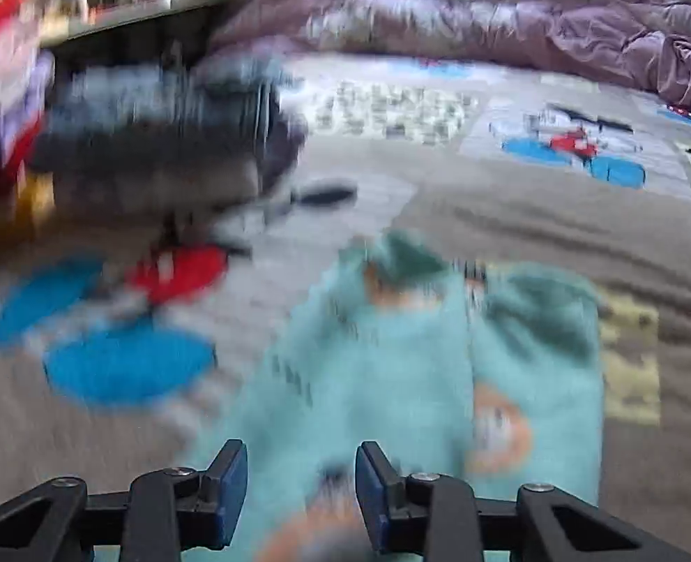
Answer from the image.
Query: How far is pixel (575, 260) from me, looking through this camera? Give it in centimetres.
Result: Looks like 38.7 cm.
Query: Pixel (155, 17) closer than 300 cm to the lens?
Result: yes
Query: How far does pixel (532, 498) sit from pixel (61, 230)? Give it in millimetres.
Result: About 505 mm, straight-line.
